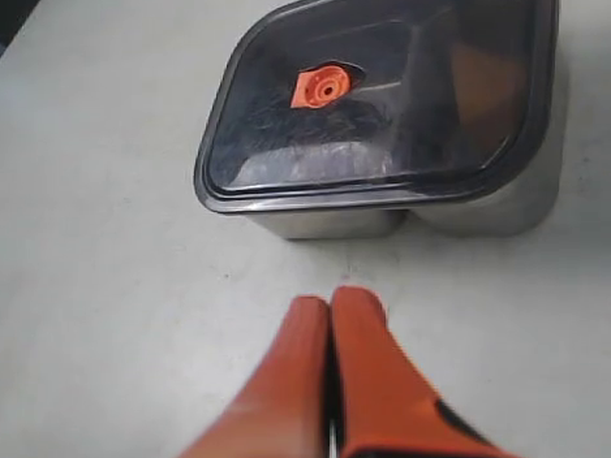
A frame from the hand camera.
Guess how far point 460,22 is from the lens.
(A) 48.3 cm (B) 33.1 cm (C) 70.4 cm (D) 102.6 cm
B
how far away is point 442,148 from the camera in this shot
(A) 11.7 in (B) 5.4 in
A
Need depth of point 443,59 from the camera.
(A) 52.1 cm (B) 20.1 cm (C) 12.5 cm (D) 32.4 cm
D
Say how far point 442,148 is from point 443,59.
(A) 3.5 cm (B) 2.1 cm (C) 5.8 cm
C
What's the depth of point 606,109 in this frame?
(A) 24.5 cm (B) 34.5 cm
B
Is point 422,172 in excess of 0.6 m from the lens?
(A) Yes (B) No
B
